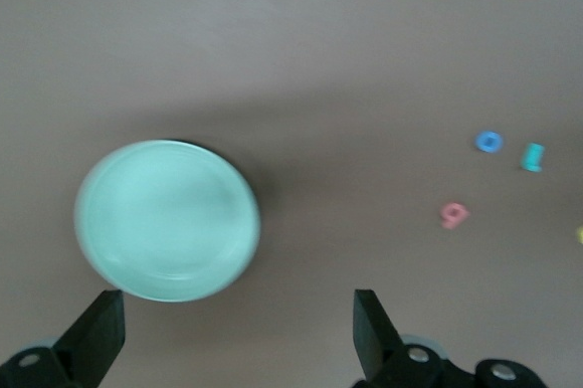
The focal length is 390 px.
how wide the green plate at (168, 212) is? About 20.6 centimetres across.
